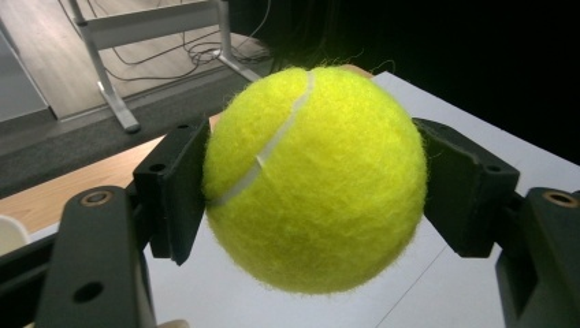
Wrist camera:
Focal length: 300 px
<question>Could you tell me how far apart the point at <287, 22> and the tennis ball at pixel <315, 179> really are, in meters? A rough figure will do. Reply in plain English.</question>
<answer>The tennis ball at pixel <315, 179> lies at a distance from the point at <287, 22> of about 1.97 m.</answer>
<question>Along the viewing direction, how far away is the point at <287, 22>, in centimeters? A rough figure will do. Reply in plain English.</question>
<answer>From the viewpoint of this photo, the point at <287, 22> is 183 cm away.</answer>
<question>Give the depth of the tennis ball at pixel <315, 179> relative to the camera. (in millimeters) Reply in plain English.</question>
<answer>The tennis ball at pixel <315, 179> lies at roughly 71 mm from the camera.</answer>
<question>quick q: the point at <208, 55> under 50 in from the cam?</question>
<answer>no</answer>
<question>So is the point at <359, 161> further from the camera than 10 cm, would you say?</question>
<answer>no</answer>
